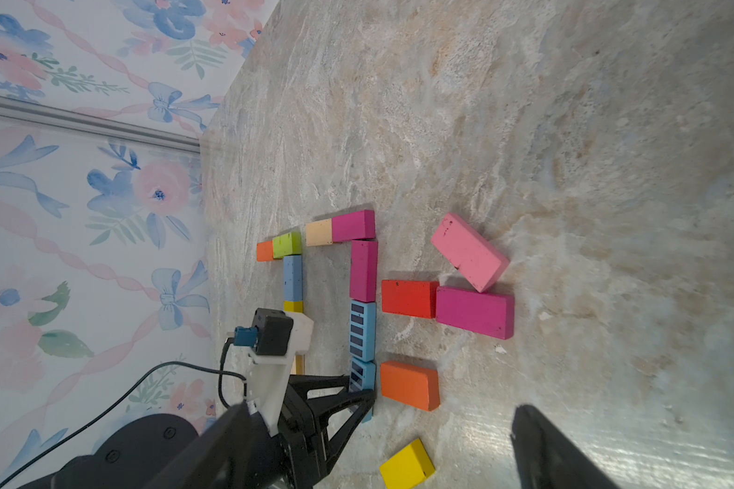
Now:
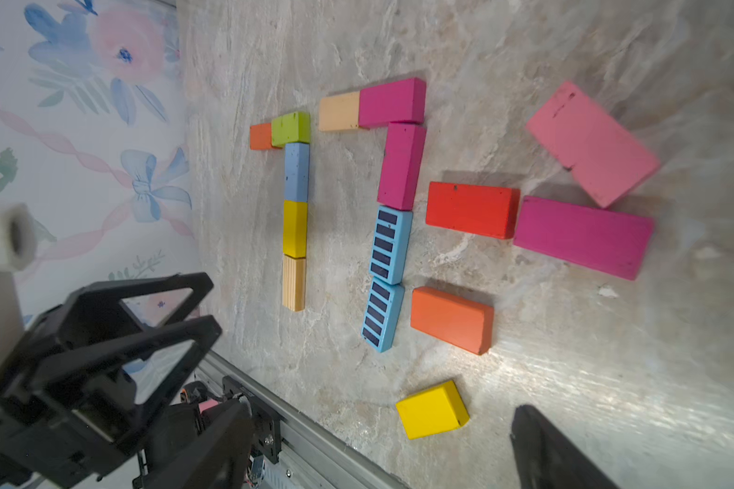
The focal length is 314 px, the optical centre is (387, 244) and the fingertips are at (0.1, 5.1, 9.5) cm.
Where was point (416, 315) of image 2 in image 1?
[385, 385]
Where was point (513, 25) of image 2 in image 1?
[418, 176]
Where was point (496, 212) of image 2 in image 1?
[424, 299]
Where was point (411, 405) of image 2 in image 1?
[389, 465]
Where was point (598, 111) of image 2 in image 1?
[468, 230]
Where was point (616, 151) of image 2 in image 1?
[480, 255]
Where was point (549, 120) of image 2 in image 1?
[442, 237]
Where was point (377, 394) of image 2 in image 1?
[367, 463]
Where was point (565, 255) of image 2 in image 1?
[467, 327]
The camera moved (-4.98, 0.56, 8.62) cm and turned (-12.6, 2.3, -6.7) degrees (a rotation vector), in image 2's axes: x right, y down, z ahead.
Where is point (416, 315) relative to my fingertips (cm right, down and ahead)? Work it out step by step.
In image 1: (385, 385)
Lens distortion: small
With the camera's turn undone = (385, 385) rotated by (12.6, -2.3, 6.7) degrees = (361, 307)
Disparity in x = 361 − 416 = -55 px
Pixels from centre = 361 − 387 = -26 px
Depth = (focal length × move right − pixels from centre × move ahead) / disparity = (314 × (-4.98) − (-26) × 8.62) / (-55) = (-1563.72 − (-224.12)) / (-55) = -1339.6 / (-55) = 24.4 cm
Right of the camera ≈ 2.2 cm
Down from the camera ≈ 5.2 cm
From the fingertips = (right, down, depth) − fingertips = (2.2, 5.2, 24.4) − (0.1, 5.1, 9.5) = (2.1, 0.1, 14.9) cm
Between the fingers? no
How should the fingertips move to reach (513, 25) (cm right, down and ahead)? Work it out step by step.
In image 1: (418, 176)
Lens distortion: small
With the camera's turn undone = (418, 176) rotated by (12.6, -2.3, 6.7) degrees = (420, 103)
Disparity in x = 420 − 513 = -93 px
Pixels from centre = 420 − 387 = 33 px
Depth = (focal length × move right − pixels from centre × move ahead) / disparity = (314 × (-4.98) − 33 × 8.62) / (-93) = (-1563.72 − 284.46) / (-93) = -1848.18 / (-93) = 19.9 cm
Right of the camera ≈ 8.0 cm
Down from the camera ≈ -13.0 cm
From the fingertips = (right, down, depth) − fingertips = (8.0, -13.0, 19.9) − (0.1, 5.1, 9.5) = (7.9, -18.1, 10.4) cm
Between the fingers? no
